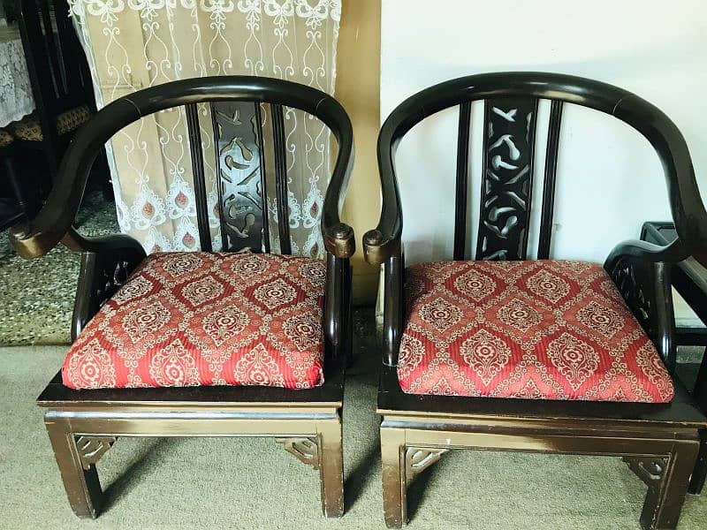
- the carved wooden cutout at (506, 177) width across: 0.1 m.
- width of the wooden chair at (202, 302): 0.7 m.
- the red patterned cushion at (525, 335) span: 0.5 m.
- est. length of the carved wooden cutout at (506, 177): 0.4 m.
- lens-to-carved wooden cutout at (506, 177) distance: 2.2 m.
